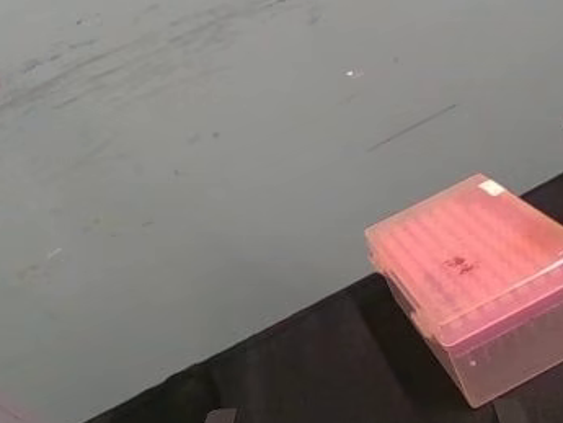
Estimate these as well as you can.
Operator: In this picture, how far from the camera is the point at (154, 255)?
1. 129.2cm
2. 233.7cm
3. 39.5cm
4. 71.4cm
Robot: 4. 71.4cm
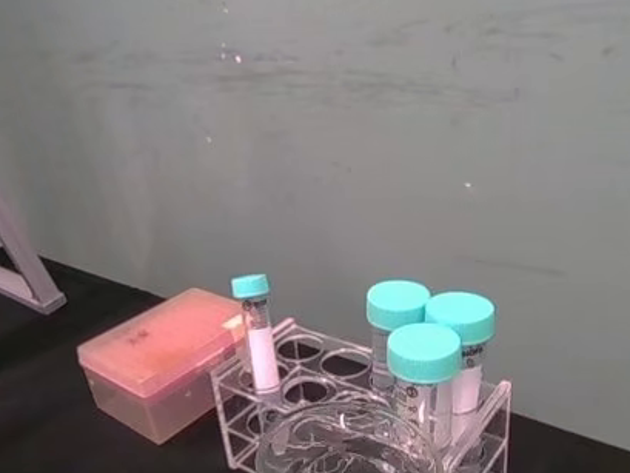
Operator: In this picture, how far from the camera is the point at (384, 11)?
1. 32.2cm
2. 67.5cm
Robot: 2. 67.5cm
